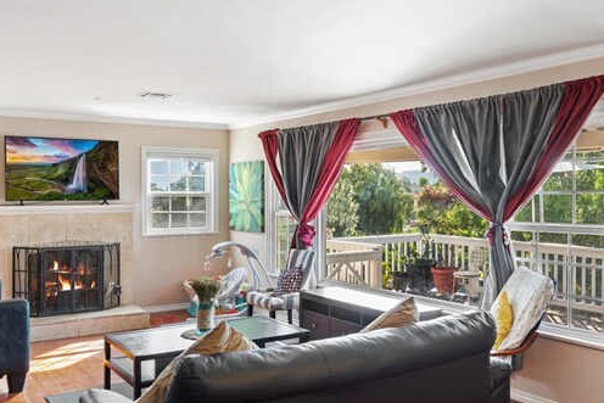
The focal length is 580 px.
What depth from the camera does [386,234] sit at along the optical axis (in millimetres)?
6719

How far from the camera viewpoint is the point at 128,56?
13.1 feet

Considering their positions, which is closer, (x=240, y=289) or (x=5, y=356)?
(x=5, y=356)

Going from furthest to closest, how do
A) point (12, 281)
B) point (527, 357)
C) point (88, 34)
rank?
1. point (12, 281)
2. point (527, 357)
3. point (88, 34)

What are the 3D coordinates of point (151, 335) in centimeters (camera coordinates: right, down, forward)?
(-109, 97, 422)

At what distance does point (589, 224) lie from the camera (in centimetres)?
382

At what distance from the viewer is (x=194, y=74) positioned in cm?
458

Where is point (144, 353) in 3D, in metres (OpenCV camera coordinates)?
(-1.00, 0.96, 3.69)

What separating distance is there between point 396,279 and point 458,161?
1.86 meters

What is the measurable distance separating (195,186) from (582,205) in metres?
5.02

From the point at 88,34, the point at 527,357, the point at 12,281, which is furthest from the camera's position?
the point at 12,281

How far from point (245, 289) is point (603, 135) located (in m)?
4.18

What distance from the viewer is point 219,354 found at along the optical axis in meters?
2.01

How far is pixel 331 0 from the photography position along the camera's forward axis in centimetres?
283

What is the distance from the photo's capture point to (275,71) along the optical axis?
14.5ft

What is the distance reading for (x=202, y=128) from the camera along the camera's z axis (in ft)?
24.9

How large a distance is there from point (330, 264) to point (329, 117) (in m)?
1.58

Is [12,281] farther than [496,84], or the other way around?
[12,281]

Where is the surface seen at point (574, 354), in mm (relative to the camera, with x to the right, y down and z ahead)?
(1796, 1013, 3775)

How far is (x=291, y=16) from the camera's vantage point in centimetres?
308

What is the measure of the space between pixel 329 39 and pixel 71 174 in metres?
4.31

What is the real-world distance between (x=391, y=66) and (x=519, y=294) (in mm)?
1830

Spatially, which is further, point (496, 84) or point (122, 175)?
point (122, 175)
